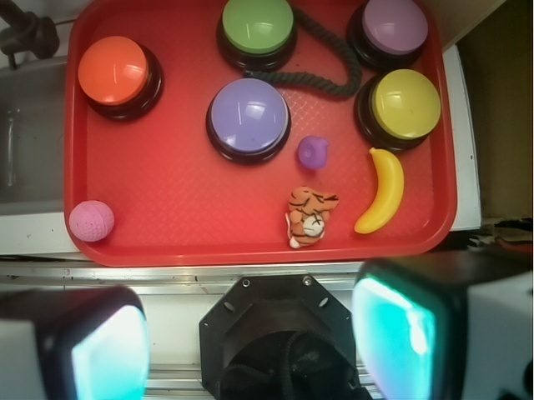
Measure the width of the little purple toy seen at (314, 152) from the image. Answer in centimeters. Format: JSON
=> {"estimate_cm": 3.0}
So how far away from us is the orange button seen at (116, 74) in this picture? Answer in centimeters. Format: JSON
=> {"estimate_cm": 26.2}
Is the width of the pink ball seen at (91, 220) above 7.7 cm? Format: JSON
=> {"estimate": false}
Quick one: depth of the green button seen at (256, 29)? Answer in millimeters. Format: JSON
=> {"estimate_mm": 265}
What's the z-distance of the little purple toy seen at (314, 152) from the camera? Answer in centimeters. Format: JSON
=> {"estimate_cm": 26.4}
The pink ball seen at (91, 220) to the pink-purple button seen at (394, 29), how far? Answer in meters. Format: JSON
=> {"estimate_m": 0.357}
